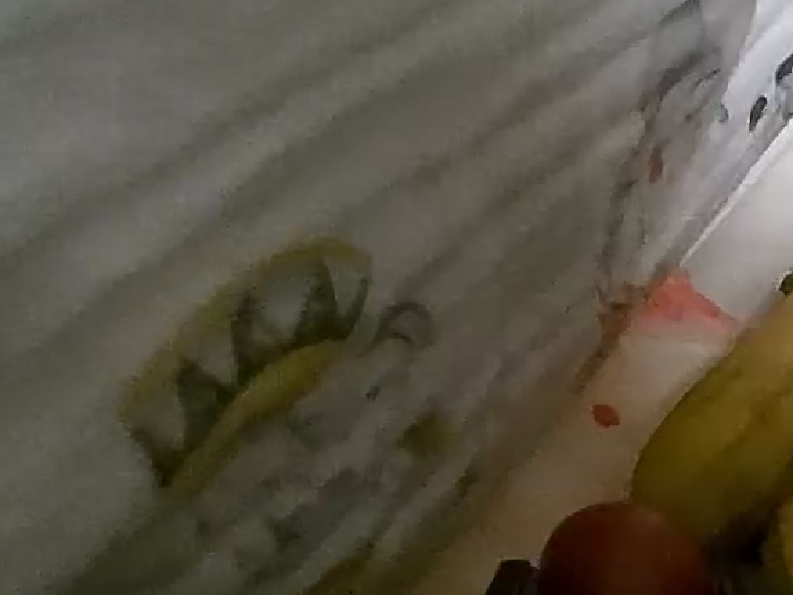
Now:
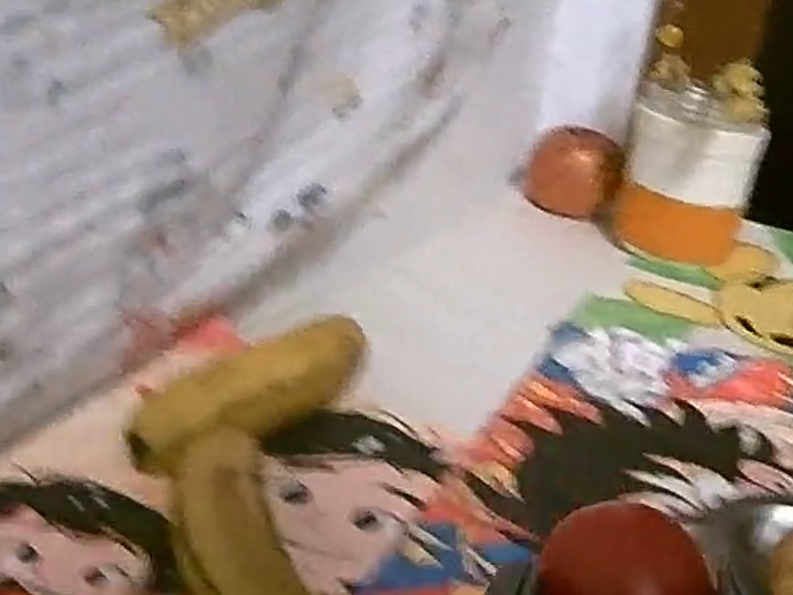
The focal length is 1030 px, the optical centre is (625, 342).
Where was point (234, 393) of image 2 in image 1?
out of view
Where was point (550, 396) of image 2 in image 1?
out of view
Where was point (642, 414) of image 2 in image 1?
out of view
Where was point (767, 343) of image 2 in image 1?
out of view
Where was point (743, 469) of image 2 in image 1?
out of view
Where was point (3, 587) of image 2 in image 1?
out of view
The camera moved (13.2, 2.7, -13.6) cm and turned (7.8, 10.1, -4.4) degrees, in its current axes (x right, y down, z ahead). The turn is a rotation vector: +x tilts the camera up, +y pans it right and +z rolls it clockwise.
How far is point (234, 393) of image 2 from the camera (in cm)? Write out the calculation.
In image 1: out of view, so can't triangulate
Depth ≈ 33.9 cm
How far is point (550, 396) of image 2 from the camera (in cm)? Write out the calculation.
In image 1: out of view, so can't triangulate
Depth ≈ 45.2 cm
